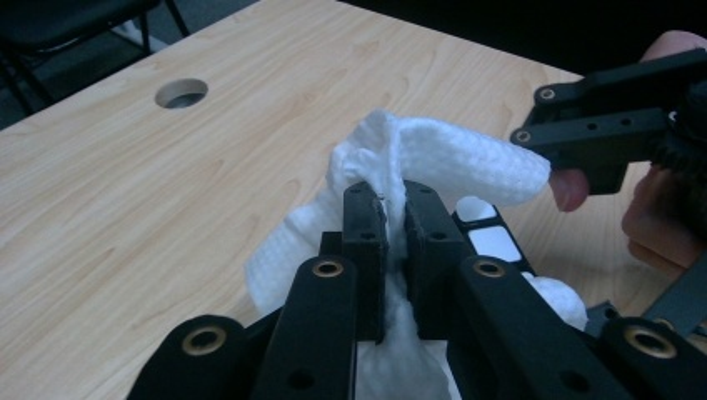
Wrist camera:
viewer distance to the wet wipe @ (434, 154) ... 4 inches
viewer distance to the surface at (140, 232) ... 10 inches
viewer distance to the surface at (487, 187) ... 5 inches
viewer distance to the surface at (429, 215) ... 3 inches
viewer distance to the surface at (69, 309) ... 8 inches
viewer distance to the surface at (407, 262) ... 3 inches
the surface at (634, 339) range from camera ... 2 inches
